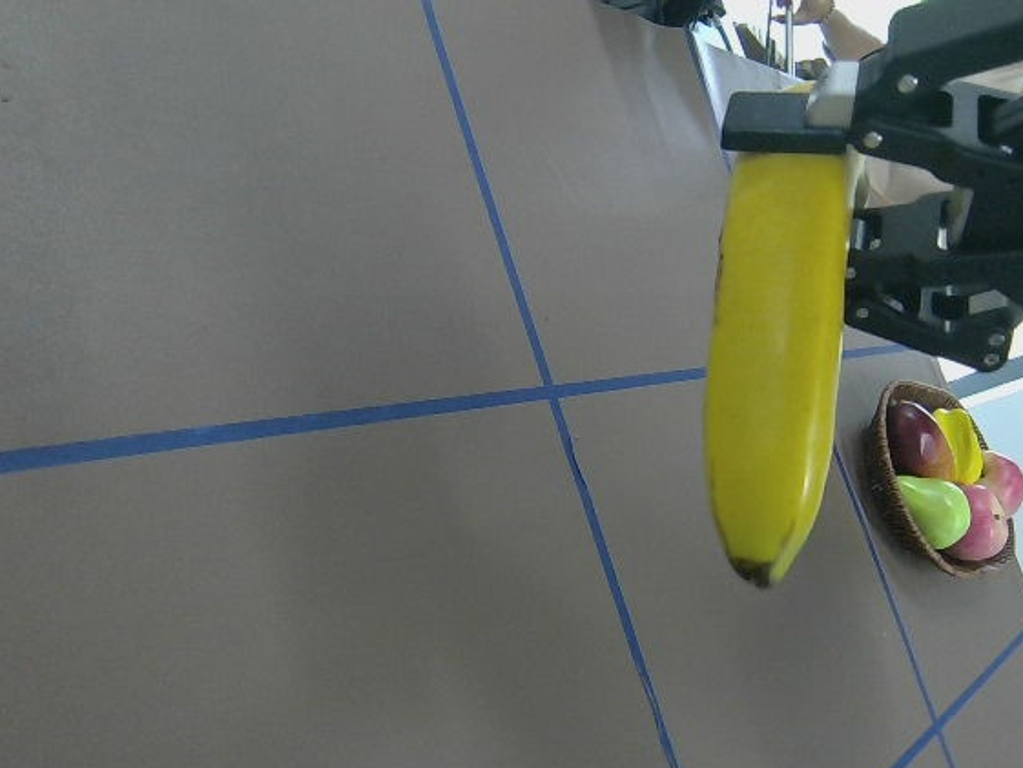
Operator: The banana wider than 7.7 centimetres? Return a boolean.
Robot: False
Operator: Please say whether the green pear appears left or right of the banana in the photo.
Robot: Right
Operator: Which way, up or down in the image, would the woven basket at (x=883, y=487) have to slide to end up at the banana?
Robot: Up
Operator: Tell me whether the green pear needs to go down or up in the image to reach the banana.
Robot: Up
